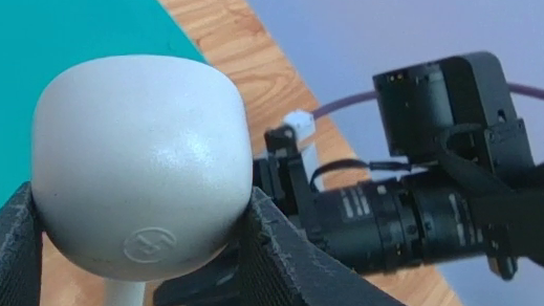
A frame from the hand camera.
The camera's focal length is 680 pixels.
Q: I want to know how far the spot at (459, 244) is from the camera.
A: 41.6 cm
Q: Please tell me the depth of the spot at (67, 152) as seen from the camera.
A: 12.4 cm
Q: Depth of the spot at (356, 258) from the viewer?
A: 41.8 cm
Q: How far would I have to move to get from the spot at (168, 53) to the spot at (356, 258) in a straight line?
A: 23.3 cm
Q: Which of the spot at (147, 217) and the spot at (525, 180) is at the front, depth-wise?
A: the spot at (147, 217)
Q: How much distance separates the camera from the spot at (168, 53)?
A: 54.6 cm
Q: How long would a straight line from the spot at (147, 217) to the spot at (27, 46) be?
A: 38.4 cm
